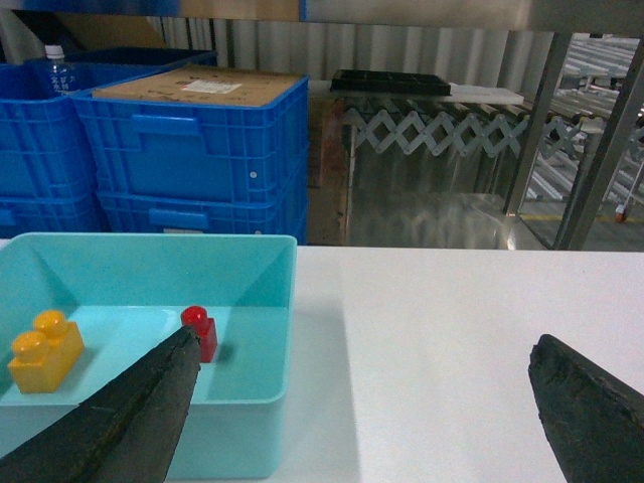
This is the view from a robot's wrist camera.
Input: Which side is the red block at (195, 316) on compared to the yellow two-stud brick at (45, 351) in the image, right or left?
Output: right
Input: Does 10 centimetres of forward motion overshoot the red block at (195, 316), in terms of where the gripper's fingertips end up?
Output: no
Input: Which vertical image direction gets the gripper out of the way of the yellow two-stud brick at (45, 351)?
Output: up
